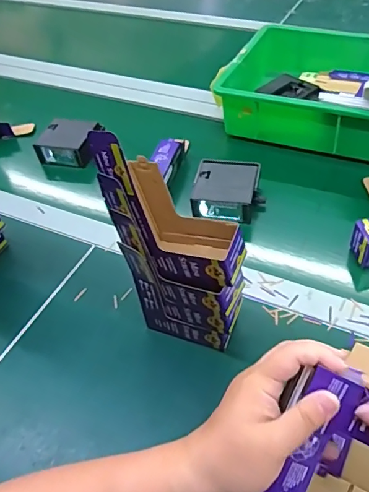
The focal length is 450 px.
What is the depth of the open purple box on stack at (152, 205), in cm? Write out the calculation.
Endpoints: (88, 142), (244, 257)
Physical size ≈ 17.0 cm
Apparent size = sqrt((244 - 88)^2 + (257 - 142)^2) = 194 px
Distance from the camera = focal length * physical size / apparent size = 450 * 17.0 / 194 = 39.4 cm
